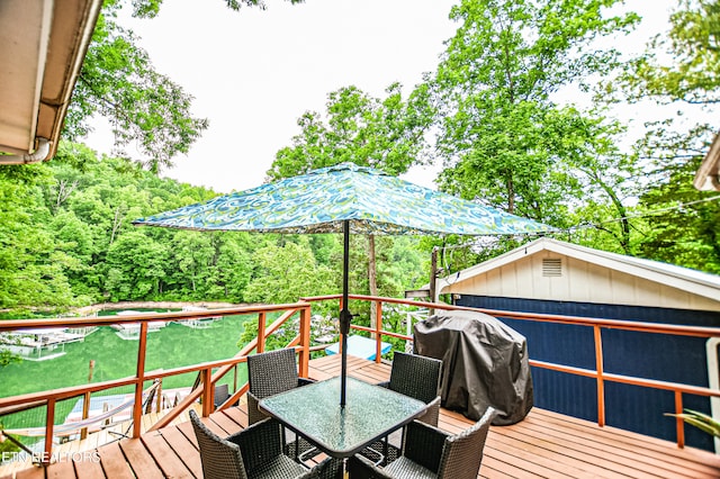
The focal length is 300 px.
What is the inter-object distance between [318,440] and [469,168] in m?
8.11

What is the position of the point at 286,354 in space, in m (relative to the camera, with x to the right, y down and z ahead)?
(-0.59, 0.93, 2.38)

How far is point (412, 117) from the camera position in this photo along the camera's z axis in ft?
34.8

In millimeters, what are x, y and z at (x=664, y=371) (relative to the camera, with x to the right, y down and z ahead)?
(4305, 1870, 4203)

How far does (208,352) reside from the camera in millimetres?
19766

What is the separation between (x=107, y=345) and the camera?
20672mm

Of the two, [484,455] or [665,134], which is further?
[665,134]

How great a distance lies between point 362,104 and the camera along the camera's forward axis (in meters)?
11.5

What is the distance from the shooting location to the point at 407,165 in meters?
10.6

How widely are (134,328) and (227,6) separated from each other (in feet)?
89.3

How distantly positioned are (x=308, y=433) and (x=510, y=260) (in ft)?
17.0

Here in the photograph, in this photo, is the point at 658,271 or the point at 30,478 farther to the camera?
the point at 658,271

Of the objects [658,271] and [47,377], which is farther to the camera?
[47,377]

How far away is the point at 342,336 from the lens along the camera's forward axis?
2100mm

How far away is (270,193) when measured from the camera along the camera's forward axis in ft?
6.42

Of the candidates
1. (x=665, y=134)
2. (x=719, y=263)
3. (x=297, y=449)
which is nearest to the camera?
(x=297, y=449)

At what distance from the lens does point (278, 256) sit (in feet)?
43.5

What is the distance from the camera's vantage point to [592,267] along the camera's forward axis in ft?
15.9

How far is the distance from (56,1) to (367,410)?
82.0 inches

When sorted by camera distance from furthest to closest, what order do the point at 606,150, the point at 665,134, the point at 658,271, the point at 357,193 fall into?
the point at 606,150 → the point at 658,271 → the point at 665,134 → the point at 357,193

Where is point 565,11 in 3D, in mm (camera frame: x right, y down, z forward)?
(5815, -6452, 8414)

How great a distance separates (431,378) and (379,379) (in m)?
1.80

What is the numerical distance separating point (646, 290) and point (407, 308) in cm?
858
